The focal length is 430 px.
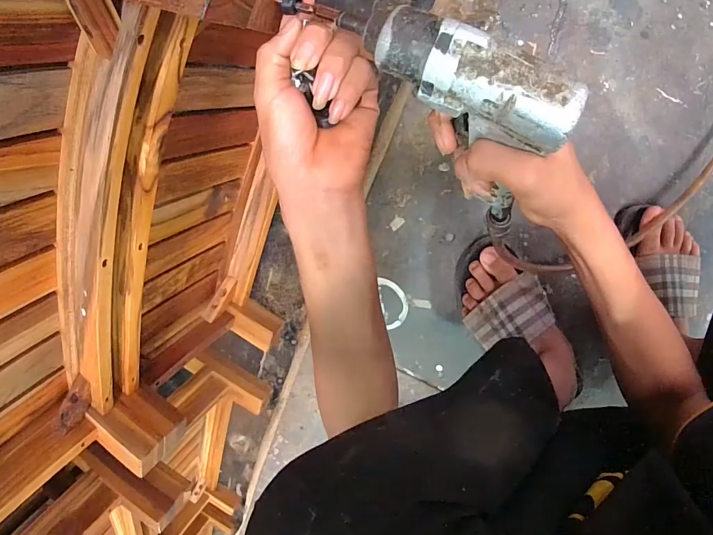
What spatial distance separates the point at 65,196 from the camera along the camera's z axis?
0.928 ft

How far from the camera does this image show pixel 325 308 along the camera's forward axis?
1.012 ft

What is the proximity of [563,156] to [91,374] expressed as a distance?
1.533 feet

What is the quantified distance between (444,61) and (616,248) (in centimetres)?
18.4

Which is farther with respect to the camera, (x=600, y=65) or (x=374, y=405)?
(x=600, y=65)

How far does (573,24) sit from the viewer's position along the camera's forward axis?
39.8 centimetres

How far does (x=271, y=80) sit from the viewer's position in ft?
0.785

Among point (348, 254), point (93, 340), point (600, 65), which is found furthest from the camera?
point (600, 65)

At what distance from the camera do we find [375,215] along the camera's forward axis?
57.7 centimetres

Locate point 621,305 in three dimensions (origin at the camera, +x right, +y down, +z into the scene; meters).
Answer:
(0.206, 0.031, 0.286)

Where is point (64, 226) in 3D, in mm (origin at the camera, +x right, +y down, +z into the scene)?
(-243, -31, 294)

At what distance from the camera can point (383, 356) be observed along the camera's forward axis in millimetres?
351

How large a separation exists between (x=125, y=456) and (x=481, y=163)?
1.502 ft

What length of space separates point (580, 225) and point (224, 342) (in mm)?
679

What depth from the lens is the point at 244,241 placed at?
61.8cm

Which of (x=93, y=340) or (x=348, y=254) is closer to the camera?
(x=348, y=254)

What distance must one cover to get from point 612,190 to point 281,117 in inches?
16.41

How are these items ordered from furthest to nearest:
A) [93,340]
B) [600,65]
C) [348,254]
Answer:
[600,65] → [93,340] → [348,254]

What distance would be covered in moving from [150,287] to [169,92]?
0.896ft

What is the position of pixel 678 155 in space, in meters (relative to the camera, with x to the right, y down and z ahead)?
(0.394, -0.135, 0.402)

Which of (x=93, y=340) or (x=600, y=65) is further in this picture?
(x=600, y=65)

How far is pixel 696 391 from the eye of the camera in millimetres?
277

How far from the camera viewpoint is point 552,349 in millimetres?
462
